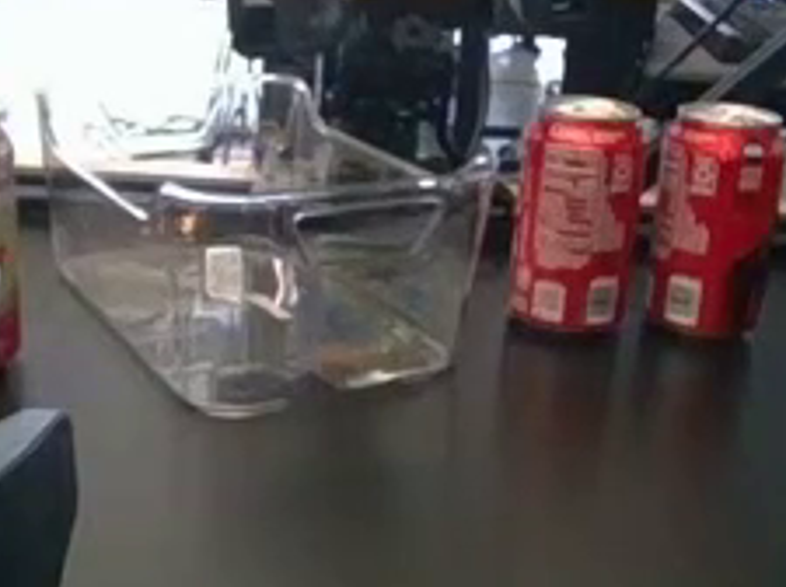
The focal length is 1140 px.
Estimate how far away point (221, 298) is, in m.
0.472
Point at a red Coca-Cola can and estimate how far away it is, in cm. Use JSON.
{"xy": [574, 207], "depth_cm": 56.9}
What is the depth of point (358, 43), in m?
0.575
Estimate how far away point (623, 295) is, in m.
0.599
